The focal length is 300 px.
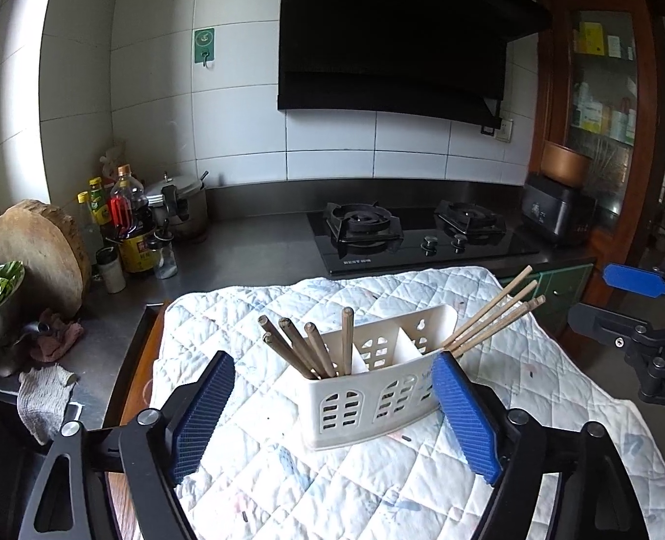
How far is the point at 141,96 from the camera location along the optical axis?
77.2cm

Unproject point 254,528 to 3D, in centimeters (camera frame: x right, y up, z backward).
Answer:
(-8.4, -27.3, -22.4)

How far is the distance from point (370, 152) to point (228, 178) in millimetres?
535

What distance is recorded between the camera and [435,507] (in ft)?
0.804

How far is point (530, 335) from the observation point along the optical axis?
0.489 metres

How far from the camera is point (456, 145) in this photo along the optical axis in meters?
1.116

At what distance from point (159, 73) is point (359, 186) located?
34.29 inches

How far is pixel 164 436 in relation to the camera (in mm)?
67

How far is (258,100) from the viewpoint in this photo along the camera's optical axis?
2.941 ft

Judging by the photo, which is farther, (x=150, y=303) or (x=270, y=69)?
(x=270, y=69)

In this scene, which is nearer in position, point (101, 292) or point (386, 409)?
point (386, 409)

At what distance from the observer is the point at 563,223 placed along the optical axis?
2.853ft

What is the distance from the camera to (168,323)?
512 millimetres

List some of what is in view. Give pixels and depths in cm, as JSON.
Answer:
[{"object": "white utensil caddy", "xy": [369, 394], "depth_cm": 27.9}, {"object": "quilted mat", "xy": [312, 496], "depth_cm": 26.5}]

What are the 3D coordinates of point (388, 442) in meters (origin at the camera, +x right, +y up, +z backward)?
(0.070, -0.216, -0.328)

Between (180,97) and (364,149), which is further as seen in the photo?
(364,149)

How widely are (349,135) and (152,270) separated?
80.0 centimetres

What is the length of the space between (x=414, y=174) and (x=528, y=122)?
0.695 metres
